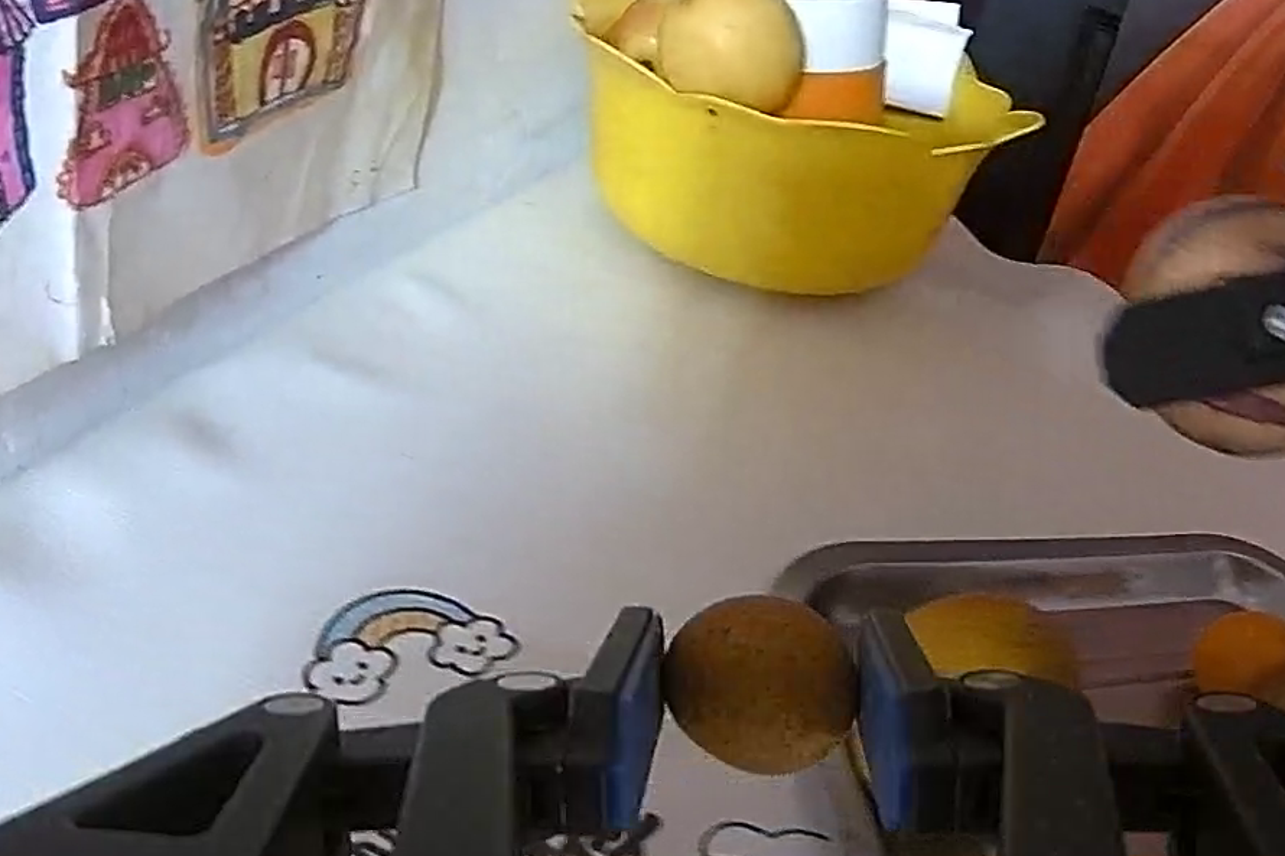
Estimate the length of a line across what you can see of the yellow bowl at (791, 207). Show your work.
Real size: about 16.1 cm
Edge pixels: (592, 151), (966, 186)
Size in pixels = sqrt((966 - 592)^2 + (186 - 151)^2) = 376 px
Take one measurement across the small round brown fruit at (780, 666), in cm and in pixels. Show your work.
Real size: about 2.3 cm
Edge pixels: (700, 747), (826, 620)
Size in pixels = sqrt((826 - 700)^2 + (747 - 620)^2) = 179 px
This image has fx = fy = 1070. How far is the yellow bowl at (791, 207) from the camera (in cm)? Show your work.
Depth = focal length * real size / size in pixels = 1070 * 16.1 / 376 = 45.8 cm
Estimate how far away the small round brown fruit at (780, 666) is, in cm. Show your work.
Depth = focal length * real size / size in pixels = 1070 * 2.3 / 179 = 13.7 cm
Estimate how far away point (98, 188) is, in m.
0.254
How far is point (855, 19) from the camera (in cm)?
42.4
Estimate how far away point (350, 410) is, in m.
0.336
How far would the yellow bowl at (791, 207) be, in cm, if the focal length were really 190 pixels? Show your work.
Depth = focal length * real size / size in pixels = 190 * 16.1 / 376 = 8.1 cm
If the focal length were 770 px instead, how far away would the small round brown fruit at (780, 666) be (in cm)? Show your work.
Depth = focal length * real size / size in pixels = 770 * 2.3 / 179 = 9.9 cm
